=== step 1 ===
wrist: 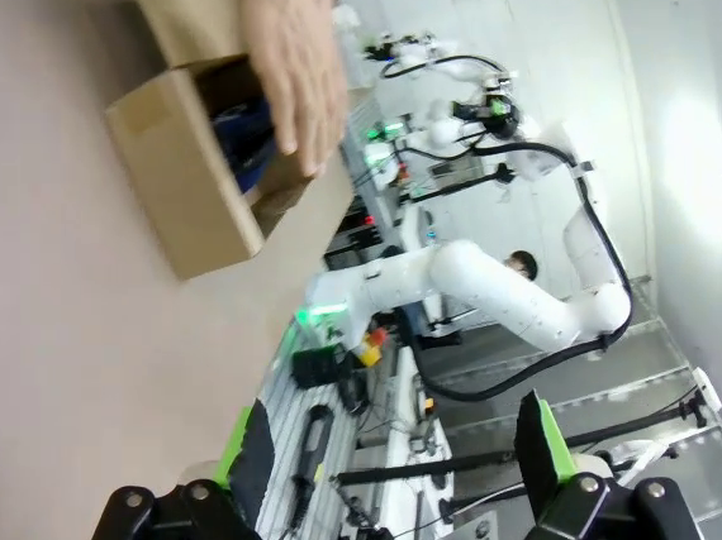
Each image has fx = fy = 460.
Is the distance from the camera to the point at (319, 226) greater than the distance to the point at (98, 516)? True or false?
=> True.
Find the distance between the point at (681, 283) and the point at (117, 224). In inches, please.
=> 147.7
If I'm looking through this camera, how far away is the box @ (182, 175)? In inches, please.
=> 14.6
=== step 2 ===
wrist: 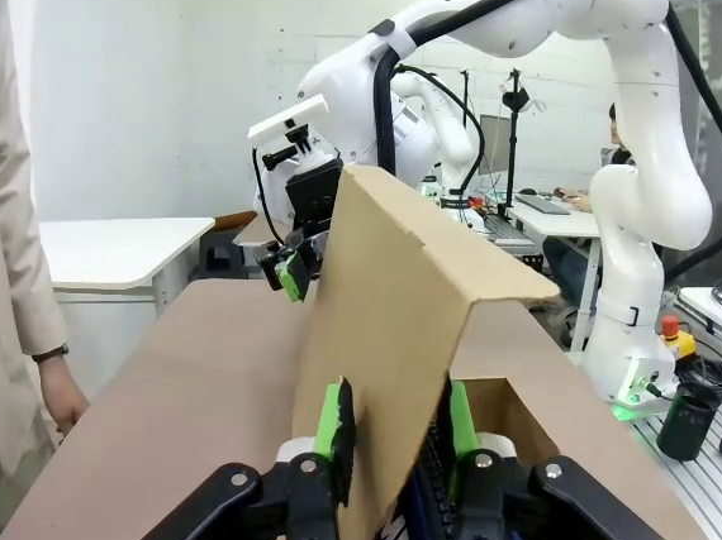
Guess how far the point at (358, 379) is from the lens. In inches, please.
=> 6.7
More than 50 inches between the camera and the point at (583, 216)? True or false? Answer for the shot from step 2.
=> True.
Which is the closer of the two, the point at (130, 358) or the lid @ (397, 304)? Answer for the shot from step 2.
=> lid @ (397, 304)
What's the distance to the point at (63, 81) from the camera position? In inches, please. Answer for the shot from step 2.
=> 59.1
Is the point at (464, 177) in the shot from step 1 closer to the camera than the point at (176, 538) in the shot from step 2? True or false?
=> False.
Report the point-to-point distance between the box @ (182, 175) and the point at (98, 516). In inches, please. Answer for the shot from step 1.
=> 11.1
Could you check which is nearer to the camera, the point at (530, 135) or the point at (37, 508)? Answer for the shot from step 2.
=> point at (37, 508)
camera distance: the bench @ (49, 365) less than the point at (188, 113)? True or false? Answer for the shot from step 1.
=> True.
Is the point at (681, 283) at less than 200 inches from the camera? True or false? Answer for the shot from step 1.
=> True.
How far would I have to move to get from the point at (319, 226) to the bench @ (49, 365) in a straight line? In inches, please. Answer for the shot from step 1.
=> 23.3
